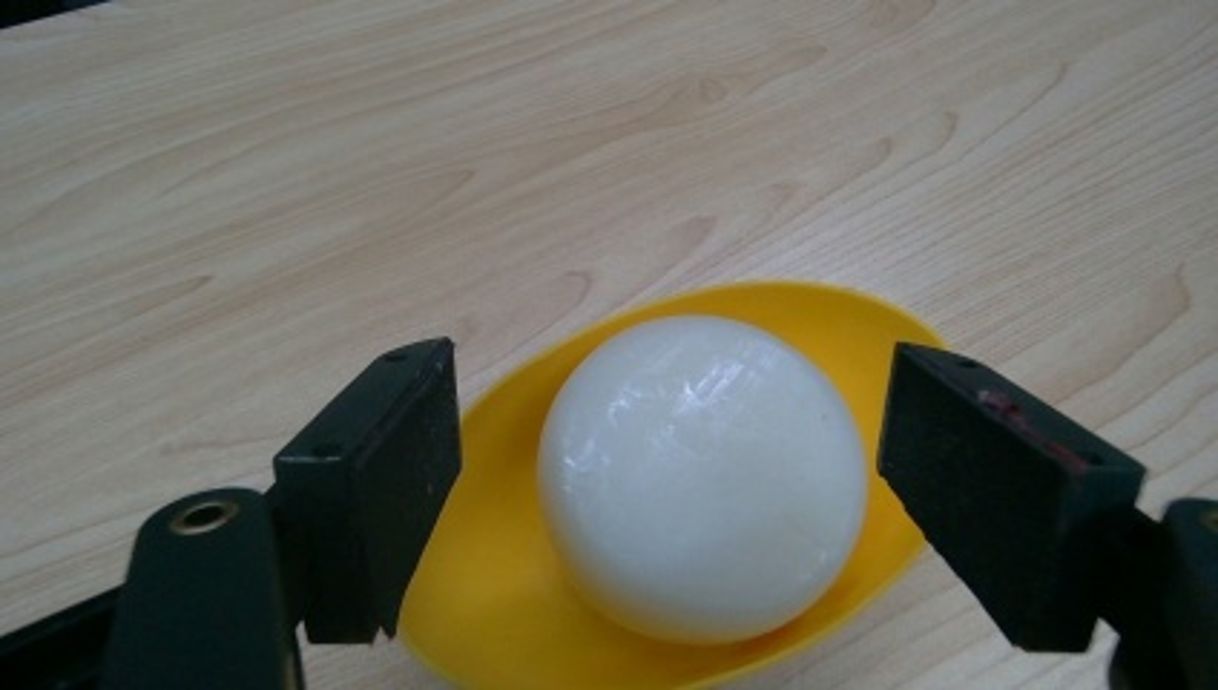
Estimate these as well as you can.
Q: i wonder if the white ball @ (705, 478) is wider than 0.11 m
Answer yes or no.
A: no
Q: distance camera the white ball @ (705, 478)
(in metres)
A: ~0.115 m
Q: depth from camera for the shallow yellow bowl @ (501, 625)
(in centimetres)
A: ~12.8 cm
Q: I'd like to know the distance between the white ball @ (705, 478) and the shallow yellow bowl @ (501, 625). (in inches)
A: ~2.1 in
